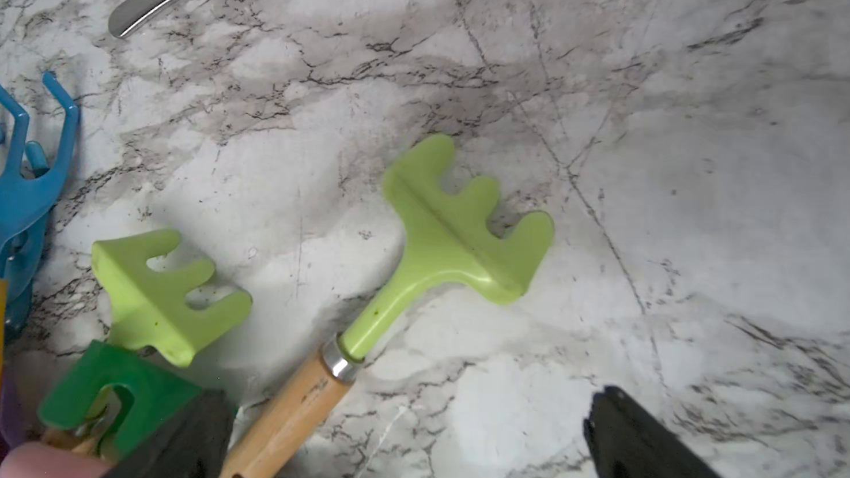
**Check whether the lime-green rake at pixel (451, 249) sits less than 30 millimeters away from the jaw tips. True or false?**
false

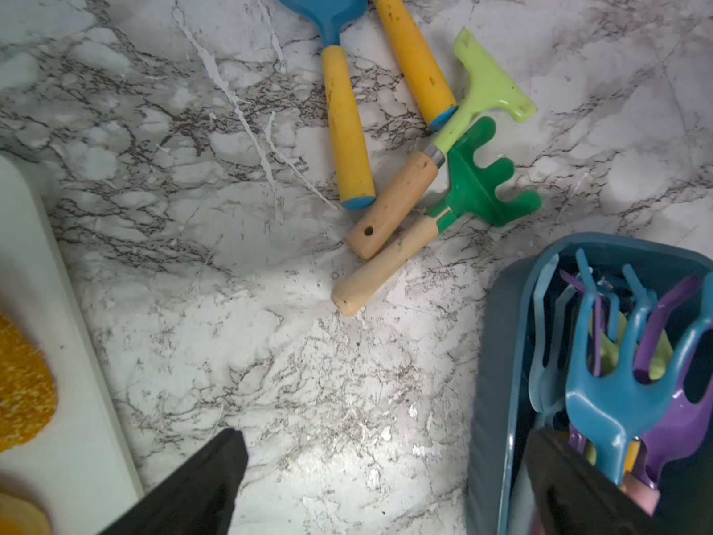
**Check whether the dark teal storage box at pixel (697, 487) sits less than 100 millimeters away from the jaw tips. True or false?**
false

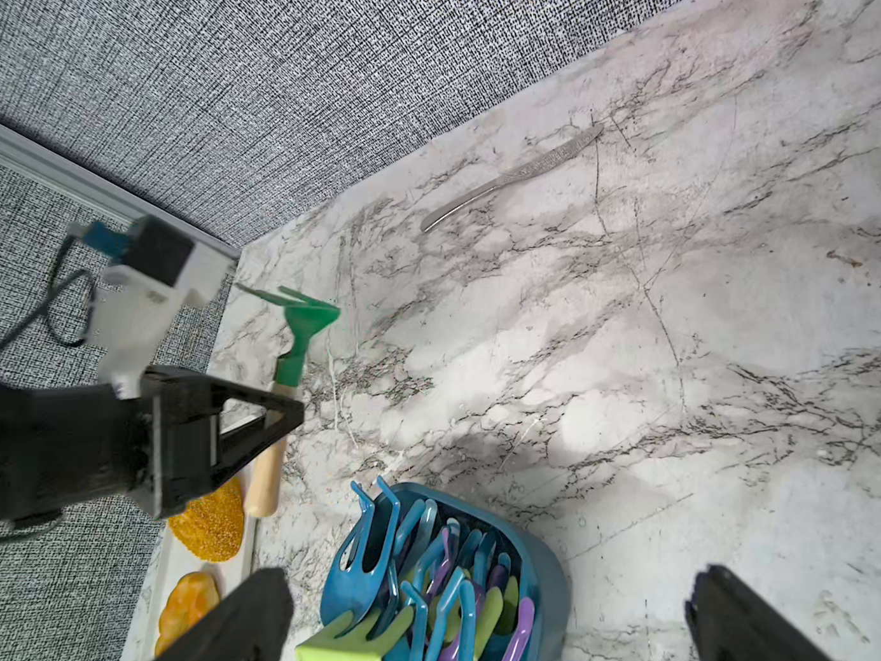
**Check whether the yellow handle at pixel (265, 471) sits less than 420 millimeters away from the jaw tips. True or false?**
true

